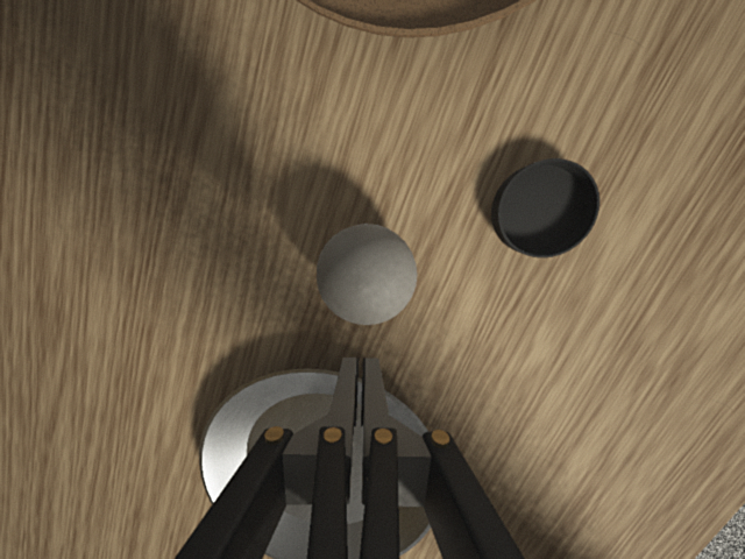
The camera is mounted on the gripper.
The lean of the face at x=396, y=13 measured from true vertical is 71 deg.
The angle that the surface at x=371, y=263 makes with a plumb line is 65 deg.
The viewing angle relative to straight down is 14 deg.
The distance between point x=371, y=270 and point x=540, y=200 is 11.6 centimeters.
